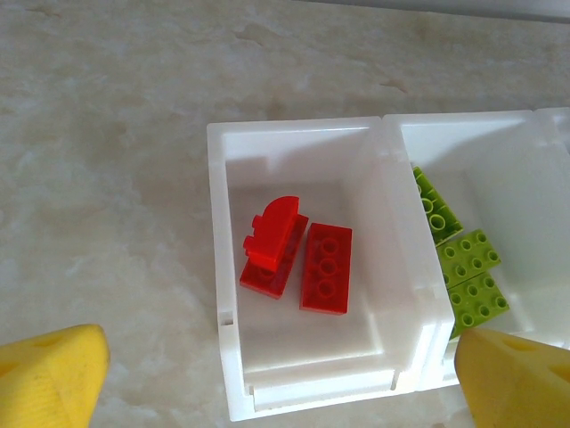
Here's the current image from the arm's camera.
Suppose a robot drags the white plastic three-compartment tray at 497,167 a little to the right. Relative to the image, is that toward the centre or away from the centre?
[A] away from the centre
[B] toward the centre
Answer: A
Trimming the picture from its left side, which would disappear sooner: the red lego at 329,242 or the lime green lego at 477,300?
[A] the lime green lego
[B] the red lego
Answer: B
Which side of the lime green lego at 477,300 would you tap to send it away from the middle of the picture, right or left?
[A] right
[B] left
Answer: B
